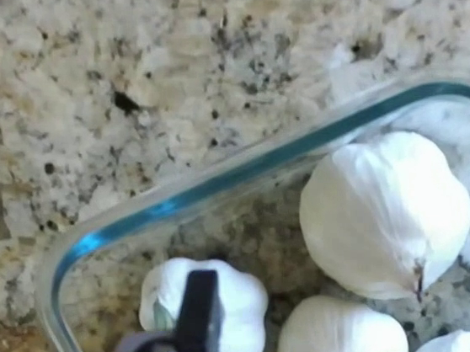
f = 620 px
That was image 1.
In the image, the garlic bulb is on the right.
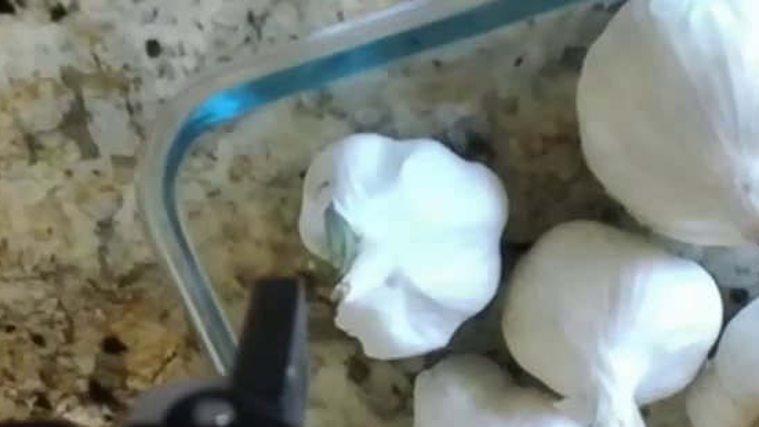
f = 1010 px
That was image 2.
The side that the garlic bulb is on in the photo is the right.
